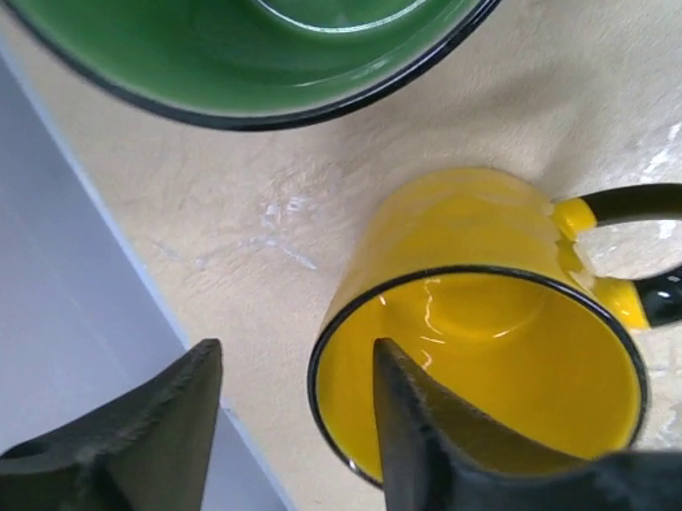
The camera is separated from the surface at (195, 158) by 21.5cm.
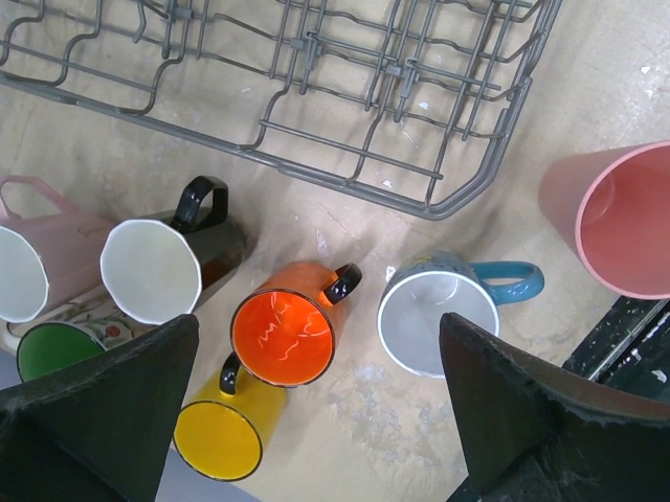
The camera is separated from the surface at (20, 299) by 34.7cm.
